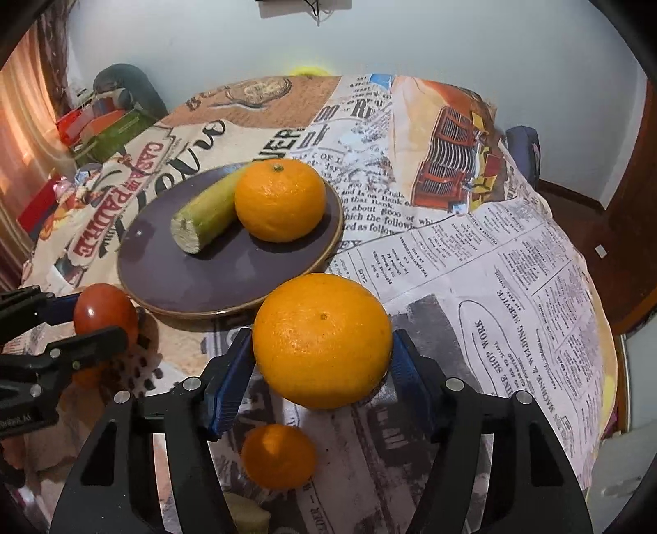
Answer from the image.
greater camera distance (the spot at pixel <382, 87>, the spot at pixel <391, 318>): spot at pixel <382, 87>
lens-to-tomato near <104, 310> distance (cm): 10.6
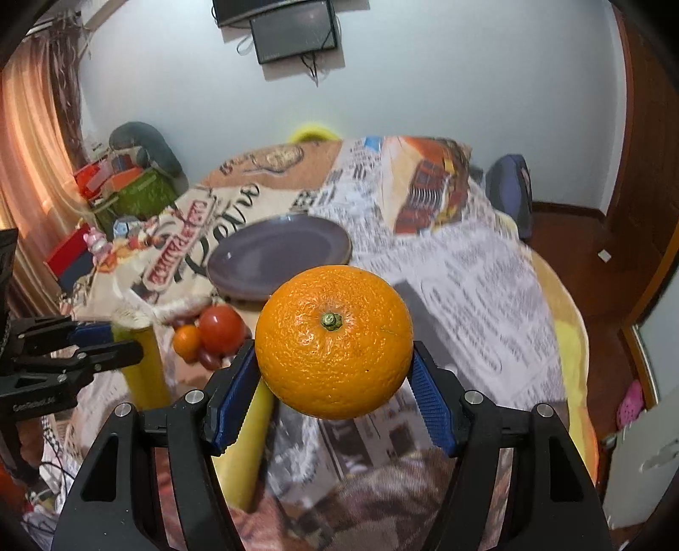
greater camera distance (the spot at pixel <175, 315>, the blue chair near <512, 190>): blue chair near <512, 190>
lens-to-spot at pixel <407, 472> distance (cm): 15.1
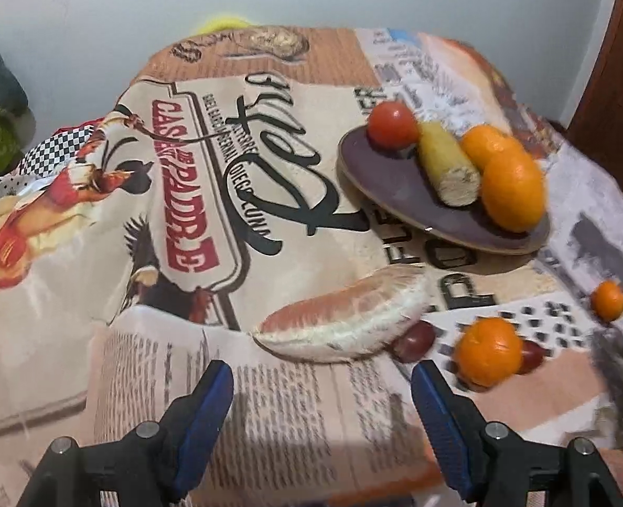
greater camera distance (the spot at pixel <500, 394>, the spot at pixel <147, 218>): spot at pixel <147, 218>
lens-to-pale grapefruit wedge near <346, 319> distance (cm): 15.3
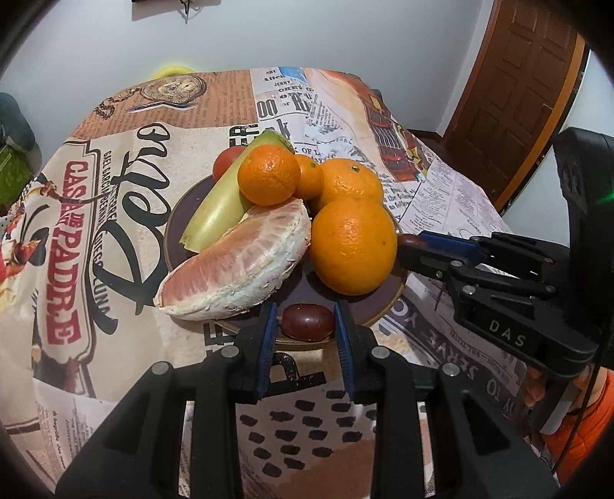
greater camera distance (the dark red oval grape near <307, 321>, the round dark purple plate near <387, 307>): round dark purple plate
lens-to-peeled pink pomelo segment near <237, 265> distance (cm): 11.0
